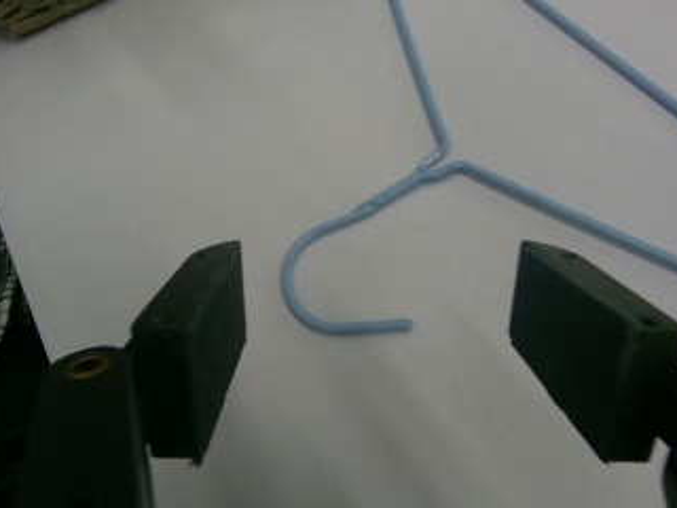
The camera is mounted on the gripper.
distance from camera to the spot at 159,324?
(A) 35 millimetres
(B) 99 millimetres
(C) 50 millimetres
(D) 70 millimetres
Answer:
D
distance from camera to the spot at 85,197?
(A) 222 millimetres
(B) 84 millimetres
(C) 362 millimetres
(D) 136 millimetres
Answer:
A
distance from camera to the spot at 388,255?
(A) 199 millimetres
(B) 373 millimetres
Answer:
A
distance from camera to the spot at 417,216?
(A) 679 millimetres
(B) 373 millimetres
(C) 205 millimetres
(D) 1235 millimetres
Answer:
C
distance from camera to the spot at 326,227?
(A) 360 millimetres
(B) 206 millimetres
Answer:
B
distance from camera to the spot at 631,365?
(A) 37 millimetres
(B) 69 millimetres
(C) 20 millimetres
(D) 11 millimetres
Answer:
B
